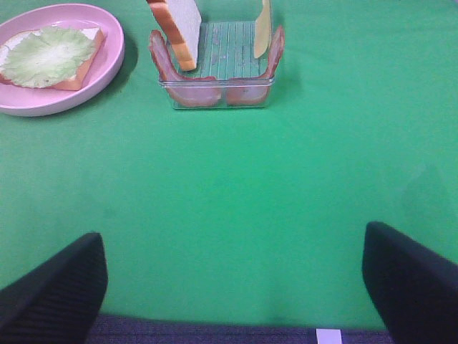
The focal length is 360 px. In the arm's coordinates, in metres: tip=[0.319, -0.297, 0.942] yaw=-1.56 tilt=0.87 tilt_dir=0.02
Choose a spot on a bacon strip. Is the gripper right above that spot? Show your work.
Bacon strip: pixel (193, 97)
Spot straight below the gripper: (227, 316)
Error right in the image: about -0.037 m
Error up in the image: about 0.235 m
Image right, in the arm's axes = (cos(yaw), sin(yaw)) = (cos(-1.56), sin(-1.56)) = (0.011, -1.000)
Image up, in the arm's axes = (-sin(yaw), cos(yaw)) = (1.000, 0.011)
Move = error right * image right + error up * image up = -0.037 * (0.011, -1.000) + 0.235 * (1.000, 0.011) = (0.235, 0.040) m
Goal = tip + move = (0.319, -0.297) + (0.235, 0.040) = (0.554, -0.257) m
Length of the move = sqrt(0.235^2 + 0.040^2) = 0.238 m
Lined up (within 0.02 m)? 0.238 >= 0.02, so no
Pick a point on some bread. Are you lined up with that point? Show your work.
Bread: pixel (179, 18)
Spot straight below the gripper: (227, 316)
Error right in the image: about -0.055 m
Error up in the image: about 0.327 m
Image right, in the arm's axes = (cos(yaw), sin(yaw)) = (cos(-1.56), sin(-1.56)) = (0.011, -1.000)
Image up, in the arm's axes = (-sin(yaw), cos(yaw)) = (1.000, 0.011)
Move = error right * image right + error up * image up = -0.055 * (0.011, -1.000) + 0.327 * (1.000, 0.011) = (0.326, 0.059) m
Goal = tip + move = (0.319, -0.297) + (0.326, 0.059) = (0.645, -0.238) m
Length of the move = sqrt(0.326^2 + 0.059^2) = 0.331 m
Lined up (within 0.02 m)? 0.331 >= 0.02, so no
